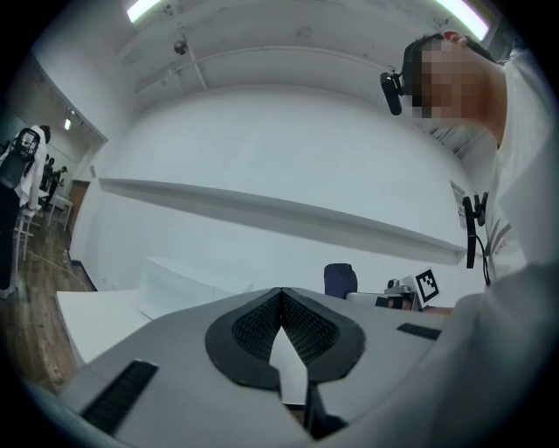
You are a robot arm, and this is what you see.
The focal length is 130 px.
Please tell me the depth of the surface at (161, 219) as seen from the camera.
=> 0.910 m or so.
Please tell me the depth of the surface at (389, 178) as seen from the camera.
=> 0.772 m or so.
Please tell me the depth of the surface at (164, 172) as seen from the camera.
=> 0.831 m or so.
